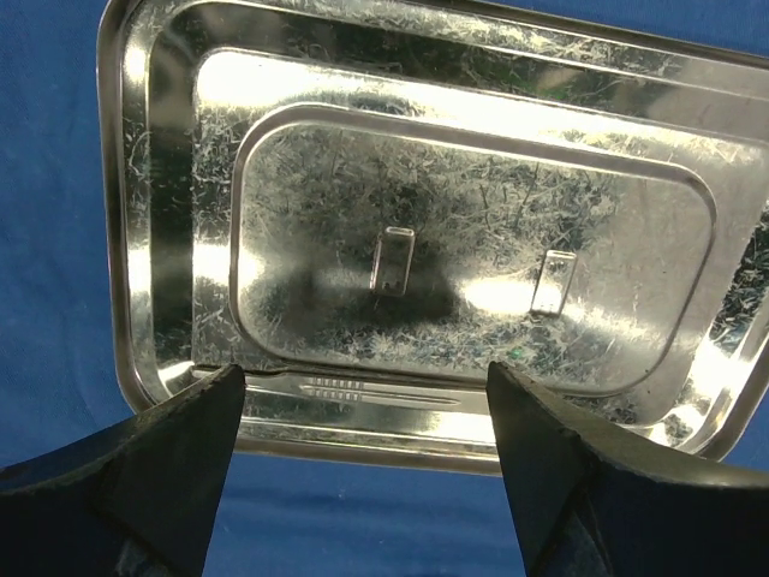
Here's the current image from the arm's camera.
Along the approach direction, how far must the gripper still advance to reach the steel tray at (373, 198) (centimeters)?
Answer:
4.9 centimeters ahead.
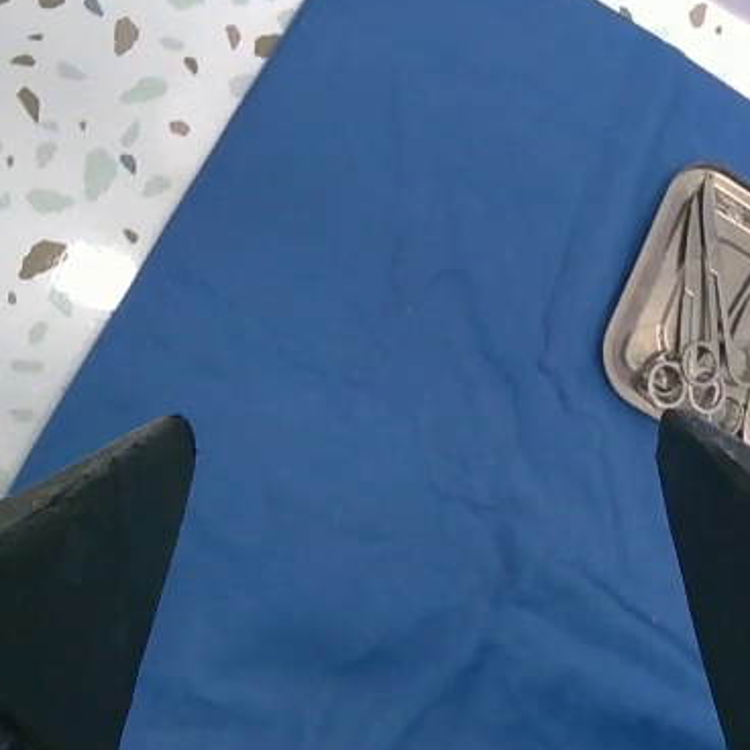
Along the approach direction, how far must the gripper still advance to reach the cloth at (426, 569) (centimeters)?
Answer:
9.0 centimeters ahead.
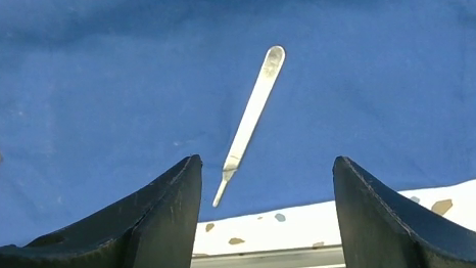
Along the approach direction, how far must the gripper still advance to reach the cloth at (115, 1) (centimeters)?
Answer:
11.0 centimeters ahead.
